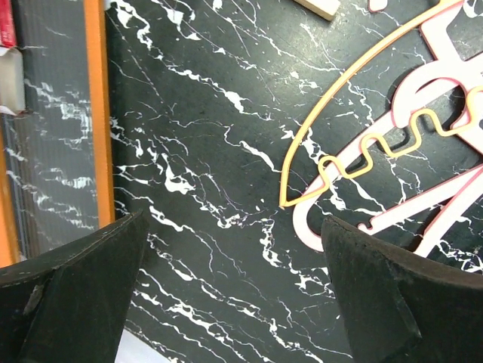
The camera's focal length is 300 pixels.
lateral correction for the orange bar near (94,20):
Left 15.1 cm
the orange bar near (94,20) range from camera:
31.3 cm
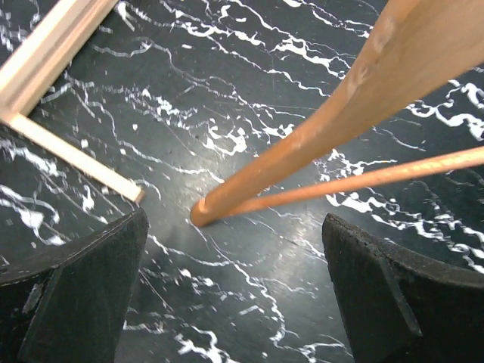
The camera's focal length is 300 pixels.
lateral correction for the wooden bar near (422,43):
Right 5.6 cm
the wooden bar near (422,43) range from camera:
8.5 cm
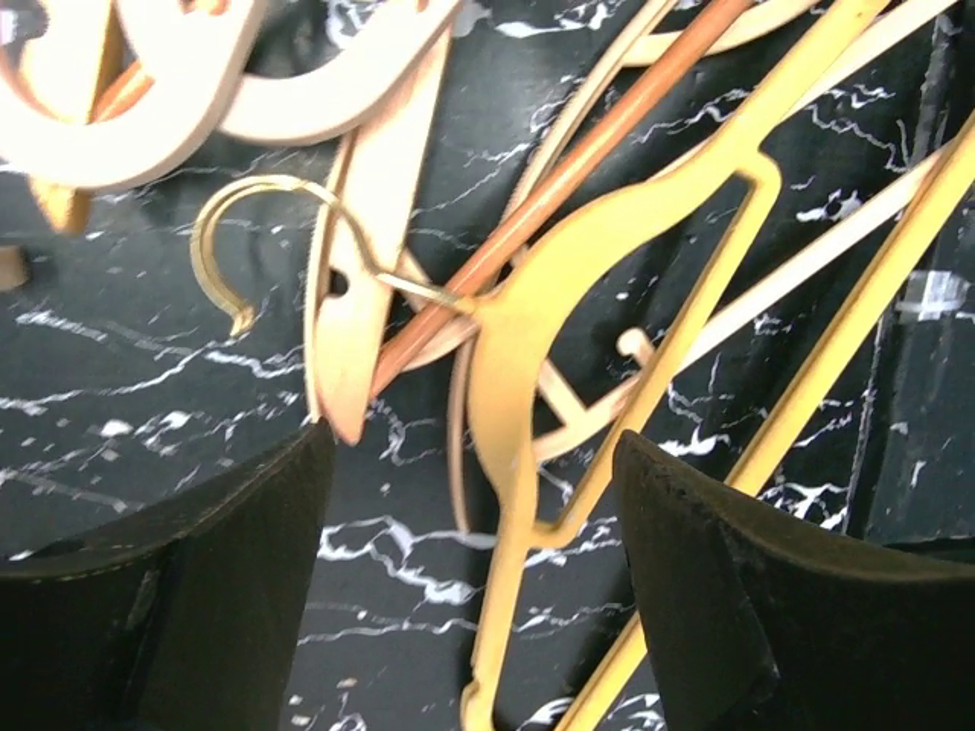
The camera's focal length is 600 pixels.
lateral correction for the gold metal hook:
Left 8.9 cm
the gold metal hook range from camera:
20.2 cm
